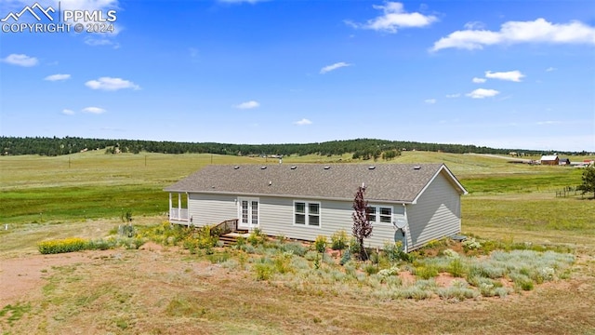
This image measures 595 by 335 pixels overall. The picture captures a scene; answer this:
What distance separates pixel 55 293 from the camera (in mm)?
13242

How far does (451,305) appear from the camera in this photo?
39.4ft

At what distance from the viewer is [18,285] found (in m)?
14.0

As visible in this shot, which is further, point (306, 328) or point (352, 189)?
point (352, 189)

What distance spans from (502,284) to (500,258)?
387 centimetres

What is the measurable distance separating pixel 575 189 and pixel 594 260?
39.5 metres

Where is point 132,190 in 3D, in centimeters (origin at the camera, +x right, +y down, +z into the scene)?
(-2500, 345, 6275)

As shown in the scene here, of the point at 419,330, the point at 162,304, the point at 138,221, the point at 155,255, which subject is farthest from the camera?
the point at 138,221

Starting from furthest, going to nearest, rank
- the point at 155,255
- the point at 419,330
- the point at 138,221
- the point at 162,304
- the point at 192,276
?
the point at 138,221, the point at 155,255, the point at 192,276, the point at 162,304, the point at 419,330

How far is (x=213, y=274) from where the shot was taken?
51.5 feet

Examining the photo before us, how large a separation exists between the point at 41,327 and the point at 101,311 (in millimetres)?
1509

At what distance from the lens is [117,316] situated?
1119 cm

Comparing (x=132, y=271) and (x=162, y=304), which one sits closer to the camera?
(x=162, y=304)

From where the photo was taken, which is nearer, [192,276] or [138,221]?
[192,276]

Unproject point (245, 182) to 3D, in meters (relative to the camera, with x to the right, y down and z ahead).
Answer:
(-3.13, 0.93, 25.09)

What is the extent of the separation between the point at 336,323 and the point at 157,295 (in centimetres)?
587

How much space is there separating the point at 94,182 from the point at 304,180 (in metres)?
63.4

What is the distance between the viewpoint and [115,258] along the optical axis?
1862 cm

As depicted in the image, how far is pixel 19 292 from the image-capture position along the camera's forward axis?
13.2 m

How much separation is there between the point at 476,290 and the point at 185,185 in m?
19.4

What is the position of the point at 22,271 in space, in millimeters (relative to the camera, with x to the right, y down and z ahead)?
(-10577, 3991, 15945)

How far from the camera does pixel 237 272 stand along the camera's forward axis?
16.0m

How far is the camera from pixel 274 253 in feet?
63.0
